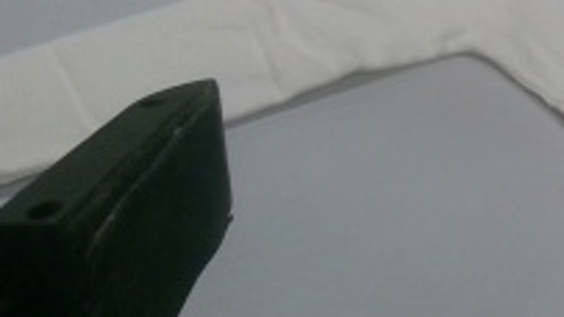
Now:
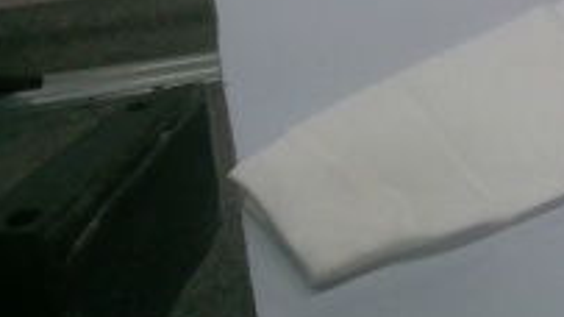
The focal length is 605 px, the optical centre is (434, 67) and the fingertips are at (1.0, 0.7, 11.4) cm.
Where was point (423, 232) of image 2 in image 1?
out of view
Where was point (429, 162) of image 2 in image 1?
[43, 112]
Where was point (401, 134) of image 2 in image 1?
[25, 90]
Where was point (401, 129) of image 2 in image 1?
[27, 85]
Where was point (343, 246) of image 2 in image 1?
out of view
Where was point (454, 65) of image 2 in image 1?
[118, 31]
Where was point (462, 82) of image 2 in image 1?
[120, 44]
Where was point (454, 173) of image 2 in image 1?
[67, 120]
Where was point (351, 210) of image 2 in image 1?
out of view
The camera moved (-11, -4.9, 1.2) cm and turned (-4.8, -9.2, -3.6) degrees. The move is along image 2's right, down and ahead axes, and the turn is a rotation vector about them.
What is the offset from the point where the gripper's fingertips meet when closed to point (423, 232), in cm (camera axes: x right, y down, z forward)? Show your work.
Same point in image 1: out of view, so can't triangulate
Estimated depth ≈ 21.6 cm
Right of the camera = (x − centre x) × depth ÷ focal length = (423 − 434) × 21.6 ÷ 605 = -0.4 cm
Down from the camera = (y − centre y) × depth ÷ focal length = (232 − 67) × 21.6 ÷ 605 = 5.9 cm
From the fingertips = (right, down, depth) − fingertips = (-0.4, 5.9, 21.6) − (1.0, 0.7, 11.4) = (-1.4, 5.2, 10.2) cm
Between the fingers? no
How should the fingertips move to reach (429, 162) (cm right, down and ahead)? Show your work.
Same point in image 1: (43, 112)
Lens distortion: small
With the camera's turn undone = (43, 112) rotated by (4.8, 9.2, 3.6) degrees = (169, 40)
Disparity in x = 169 − 429 = -260 px
Pixels from centre = 169 − 434 = -265 px
Depth = (focal length × move right − pixels from centre × move ahead) ÷ disparity = (605 × (-11) − (-265) × 1.2) ÷ (-260) = (-6655 − (-318)) ÷ (-260) = -6337 ÷ (-260) = 24.4 cm
Right of the camera = (x − centre x) × depth ÷ focal length = (429 − 434) × 24.4 ÷ 605 = -0.2 cm
Down from the camera = (y − centre y) × depth ÷ focal length = (162 − 67) × 24.4 ÷ 605 = 3.8 cm
From the fingertips = (right, down, depth) − fingertips = (-0.2, 3.8, 24.4) − (1.0, 0.7, 11.4) = (-1.2, 3.1, 13.0) cm
Between the fingers? no
